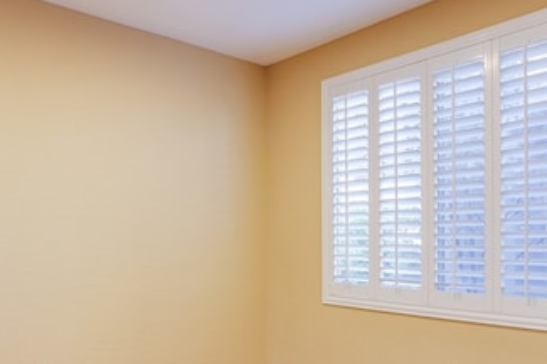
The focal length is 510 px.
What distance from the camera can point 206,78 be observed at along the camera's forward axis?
4.31m

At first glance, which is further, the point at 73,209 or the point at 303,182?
the point at 303,182

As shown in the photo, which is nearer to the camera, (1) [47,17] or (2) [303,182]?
(1) [47,17]

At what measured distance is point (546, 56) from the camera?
9.09 feet

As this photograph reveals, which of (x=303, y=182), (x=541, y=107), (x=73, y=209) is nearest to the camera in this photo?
(x=541, y=107)

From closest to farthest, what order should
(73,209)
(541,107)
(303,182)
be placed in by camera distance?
1. (541,107)
2. (73,209)
3. (303,182)

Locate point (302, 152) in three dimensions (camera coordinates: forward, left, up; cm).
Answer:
(432, -25, 23)

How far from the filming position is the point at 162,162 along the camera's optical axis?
397cm

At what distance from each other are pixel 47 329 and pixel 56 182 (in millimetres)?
956

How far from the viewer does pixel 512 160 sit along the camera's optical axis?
2.84m

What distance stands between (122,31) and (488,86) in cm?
254

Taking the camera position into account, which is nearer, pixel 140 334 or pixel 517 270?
pixel 517 270

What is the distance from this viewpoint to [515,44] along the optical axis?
2908 mm

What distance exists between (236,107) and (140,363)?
2.22m

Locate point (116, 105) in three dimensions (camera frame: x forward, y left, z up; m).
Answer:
(3.78, 1.10, 0.53)

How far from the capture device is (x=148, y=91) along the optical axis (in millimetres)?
3955

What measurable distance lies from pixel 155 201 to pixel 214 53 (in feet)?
4.43

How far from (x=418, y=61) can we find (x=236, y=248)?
6.85 ft

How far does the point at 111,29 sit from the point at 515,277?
3141 mm

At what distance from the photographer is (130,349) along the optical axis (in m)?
3.64

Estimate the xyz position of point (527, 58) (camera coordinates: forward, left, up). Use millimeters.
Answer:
(2841, -1410, 676)

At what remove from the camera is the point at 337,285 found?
3.88 metres

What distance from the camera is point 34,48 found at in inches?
137
